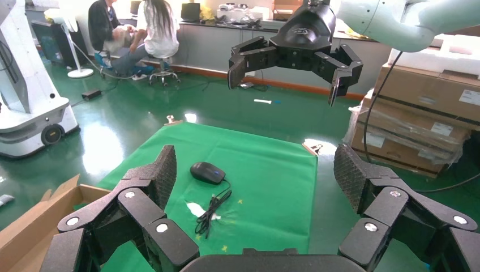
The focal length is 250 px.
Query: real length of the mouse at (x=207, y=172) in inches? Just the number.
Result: 4.0
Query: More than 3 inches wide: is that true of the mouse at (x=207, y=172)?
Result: no
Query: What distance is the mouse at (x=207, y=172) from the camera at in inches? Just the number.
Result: 27.0
